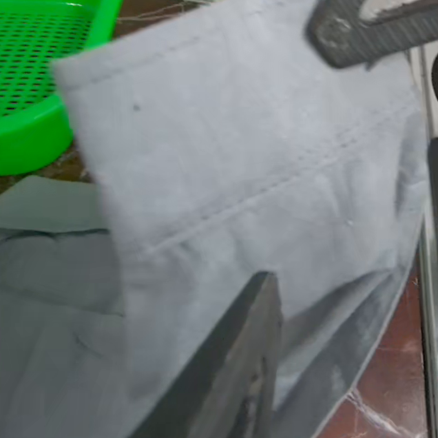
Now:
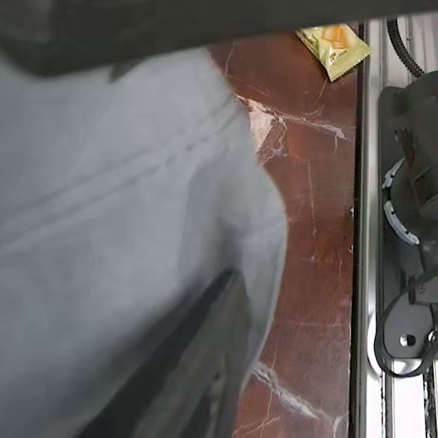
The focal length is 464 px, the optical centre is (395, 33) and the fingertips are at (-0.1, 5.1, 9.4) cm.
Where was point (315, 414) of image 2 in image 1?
[397, 430]
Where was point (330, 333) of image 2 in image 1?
[404, 357]
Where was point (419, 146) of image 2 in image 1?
out of view
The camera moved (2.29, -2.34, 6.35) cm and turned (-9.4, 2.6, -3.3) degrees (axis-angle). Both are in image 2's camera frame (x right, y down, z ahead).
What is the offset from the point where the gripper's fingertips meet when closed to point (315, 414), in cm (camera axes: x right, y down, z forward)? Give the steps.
In image 1: (397, 430)
Lens distortion: small
Corrected for the turn = (397, 430) rotated by (9.4, -2.6, 3.3) degrees = (359, 313)
Disparity in y = 313 - 414 = -101 px
Pixels from centre = 313 - 33 = 280 px
Depth = (focal length * move down - pixels from centre * move ahead) / disparity = (464 * (-2.34) - 280 * 6.35) / (-101) = (-1085.76 - 1778) / (-101) = -2863.76 / (-101) = 28.4 cm
Right of the camera ≈ -4.9 cm
Down from the camera ≈ 21.8 cm
From the fingertips = (right, down, depth) - fingertips = (-4.9, 21.8, 28.4) - (-0.1, 5.1, 9.4) = (-4.8, 16.7, 19.0) cm
Between the fingers? no
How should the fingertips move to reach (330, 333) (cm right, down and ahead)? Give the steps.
In image 1: (404, 357)
Lens distortion: small
Corrected for the turn = (404, 357) rotated by (9.4, -2.6, 3.3) degrees = (368, 254)
Disparity in y = 254 - 333 = -79 px
Pixels from centre = 254 - 33 = 221 px
Depth = (focal length * move down - pixels from centre * move ahead) / disparity = (464 * (-2.34) - 221 * 6.35) / (-79) = (-1085.76 - 1403.35) / (-79) = -2489.11 / (-79) = 31.5 cm
Right of the camera ≈ -4.4 cm
Down from the camera ≈ 19.0 cm
From the fingertips = (right, down, depth) - fingertips = (-4.4, 19.0, 31.5) - (-0.1, 5.1, 9.4) = (-4.3, 13.9, 22.1) cm
Between the fingers? no
